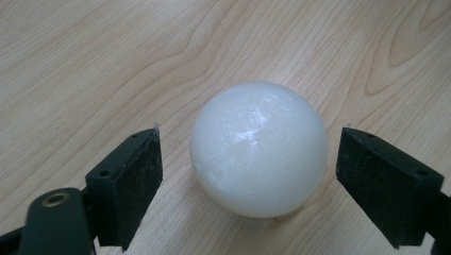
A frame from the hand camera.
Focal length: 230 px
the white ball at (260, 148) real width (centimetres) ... 6.2
